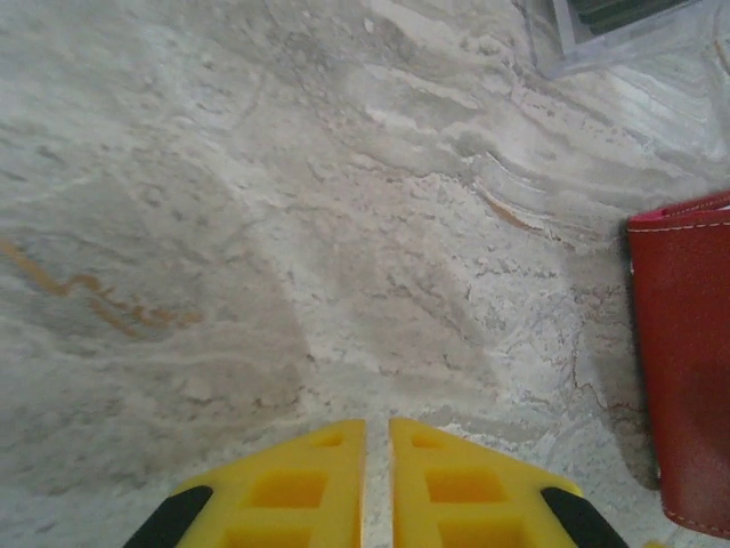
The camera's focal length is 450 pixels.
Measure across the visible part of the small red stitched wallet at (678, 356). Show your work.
True span: about 10.9 cm
Edges: (678, 204), (678, 523)
Apparent span = 523 - 204 = 319 px
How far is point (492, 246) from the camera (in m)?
0.12
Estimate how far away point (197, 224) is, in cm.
8.4
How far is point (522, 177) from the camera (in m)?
0.12
